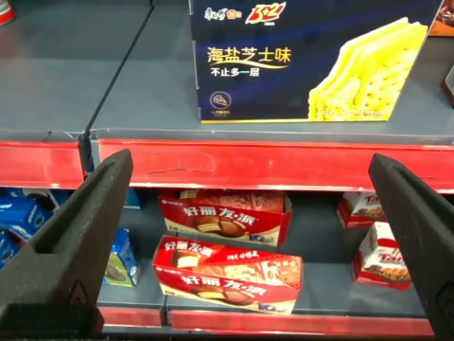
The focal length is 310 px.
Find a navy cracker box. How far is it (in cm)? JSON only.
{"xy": [306, 60], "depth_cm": 22.5}
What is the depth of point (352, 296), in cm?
58.5
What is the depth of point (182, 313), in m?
0.568
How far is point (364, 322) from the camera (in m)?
0.565
